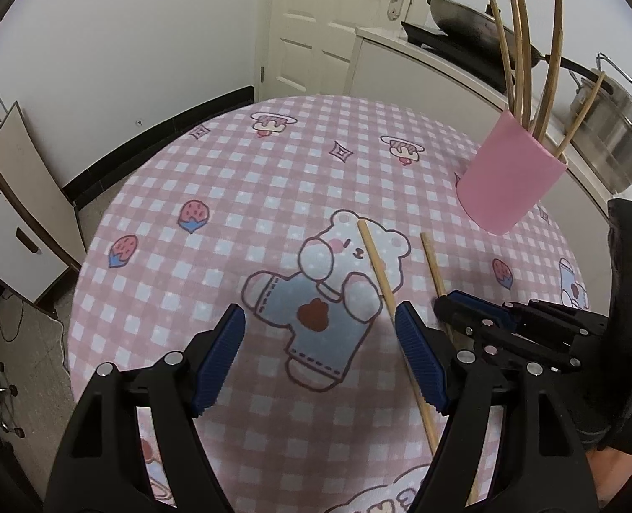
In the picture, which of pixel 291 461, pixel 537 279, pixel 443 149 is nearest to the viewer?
pixel 291 461

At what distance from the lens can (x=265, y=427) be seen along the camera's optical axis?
0.400ft

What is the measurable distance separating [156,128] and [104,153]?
13.18 inches

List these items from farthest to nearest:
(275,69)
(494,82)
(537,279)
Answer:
(275,69)
(494,82)
(537,279)

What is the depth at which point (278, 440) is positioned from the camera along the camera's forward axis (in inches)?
4.68

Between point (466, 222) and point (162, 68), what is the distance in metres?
1.472

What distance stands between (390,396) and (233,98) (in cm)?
175.1

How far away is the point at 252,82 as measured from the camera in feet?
4.528

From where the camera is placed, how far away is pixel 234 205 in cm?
19.3

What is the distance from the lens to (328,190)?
214 millimetres

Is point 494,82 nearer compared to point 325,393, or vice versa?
point 325,393

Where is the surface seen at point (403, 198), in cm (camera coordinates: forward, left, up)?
(22.2, -7.9, 5.2)

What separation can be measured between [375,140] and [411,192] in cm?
8.0

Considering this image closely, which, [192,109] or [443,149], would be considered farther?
[192,109]

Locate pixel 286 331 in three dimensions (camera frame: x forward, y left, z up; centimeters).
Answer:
(15.3, 1.8, -4.6)

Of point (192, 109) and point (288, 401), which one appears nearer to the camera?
point (288, 401)

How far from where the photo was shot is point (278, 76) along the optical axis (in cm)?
123.9

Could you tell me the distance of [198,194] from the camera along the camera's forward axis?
19.4 cm

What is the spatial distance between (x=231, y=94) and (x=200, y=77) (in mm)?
275

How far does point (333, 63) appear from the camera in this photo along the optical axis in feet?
3.165

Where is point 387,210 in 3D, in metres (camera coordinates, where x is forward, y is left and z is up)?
(0.212, -0.060, 0.039)

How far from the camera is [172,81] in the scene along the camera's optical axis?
993mm

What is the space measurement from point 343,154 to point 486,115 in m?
0.343
